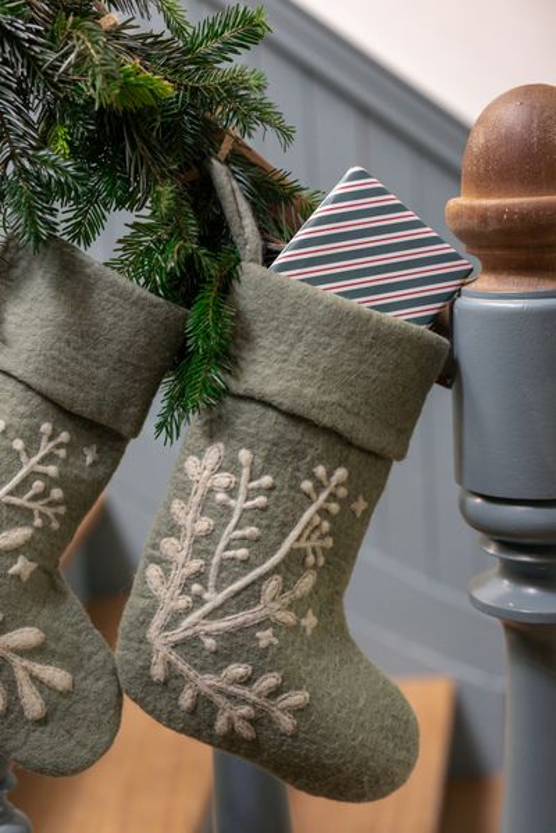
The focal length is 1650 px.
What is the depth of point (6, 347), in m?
1.366
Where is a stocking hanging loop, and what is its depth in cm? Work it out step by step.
Pixel: (236, 213)
Opposite edges: (214, 158), (257, 263)
Apparent size = sqrt((257 - 214)**2 + (263 - 158)**2) = 113 px
Actual size ~ 9.2 cm
Distance = focal length * actual size / apparent size = 1650 * 9.2 / 113 = 134.3 cm
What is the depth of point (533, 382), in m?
1.267
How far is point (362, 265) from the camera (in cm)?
131.2
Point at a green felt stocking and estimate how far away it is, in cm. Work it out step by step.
Pixel: (284, 539)
Opposite edges: (234, 183), (262, 761)
Apparent size = sqrt((262 - 234)**2 + (761 - 183)**2) = 579 px
Actual size ~ 46.3 cm
Distance = focal length * actual size / apparent size = 1650 * 46.3 / 579 = 131.9 cm
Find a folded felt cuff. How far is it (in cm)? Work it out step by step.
Pixel: (332, 361)
Opposite edges: (232, 297), (421, 406)
Apparent size = sqrt((421 - 232)**2 + (406 - 297)**2) = 218 px
Actual size ~ 17.2 cm
Distance = focal length * actual size / apparent size = 1650 * 17.2 / 218 = 130.2 cm
